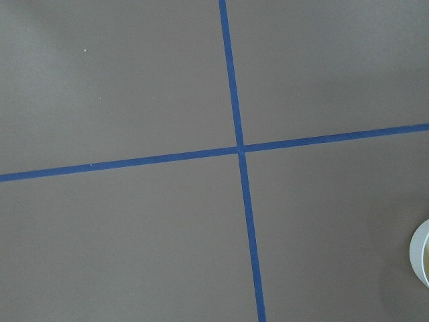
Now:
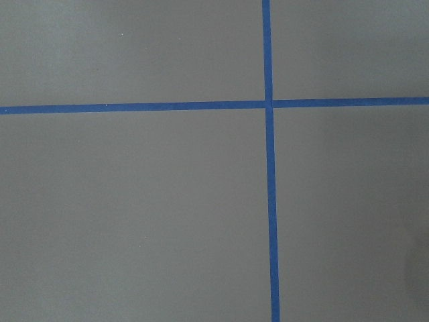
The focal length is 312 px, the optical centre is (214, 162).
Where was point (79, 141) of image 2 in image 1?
[68, 201]
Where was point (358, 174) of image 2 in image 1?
[328, 205]
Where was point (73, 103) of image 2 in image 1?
[60, 166]
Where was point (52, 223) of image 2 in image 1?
[50, 281]
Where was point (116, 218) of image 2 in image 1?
[109, 270]
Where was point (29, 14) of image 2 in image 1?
[12, 87]
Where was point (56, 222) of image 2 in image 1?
[53, 280]
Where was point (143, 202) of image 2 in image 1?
[134, 252]
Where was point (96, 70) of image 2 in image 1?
[79, 133]
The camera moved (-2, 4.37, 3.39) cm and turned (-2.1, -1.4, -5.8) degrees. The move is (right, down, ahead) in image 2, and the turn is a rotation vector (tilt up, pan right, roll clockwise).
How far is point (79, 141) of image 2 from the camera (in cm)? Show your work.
In image 1: (68, 201)
Lens distortion: small
With the camera's turn undone = (68, 201) rotated by (2.1, 1.4, 5.8) degrees = (75, 175)
Shift in y = 175 − 141 = 34 px
Pixels from centre = 175 − 162 = 13 px
Depth = (focal length × move down − pixels from centre × move ahead) ÷ shift = (312 × 4.37 − 13 × 3.39) ÷ 34 = (1363.44 − 44.07) ÷ 34 = 1319.37 ÷ 34 = 38.8 cm
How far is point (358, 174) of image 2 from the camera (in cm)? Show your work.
In image 1: (328, 205)
Lens distortion: small
With the camera's turn undone = (328, 205) rotated by (2.1, 1.4, 5.8) degrees = (332, 205)
Shift in y = 205 − 174 = 31 px
Pixels from centre = 205 − 162 = 43 px
Depth = (focal length × move down − pixels from centre × move ahead) ÷ shift = (312 × 4.37 − 43 × 3.39) ÷ 31 = (1363.44 − 145.77) ÷ 31 = 1217.67 ÷ 31 = 39.3 cm
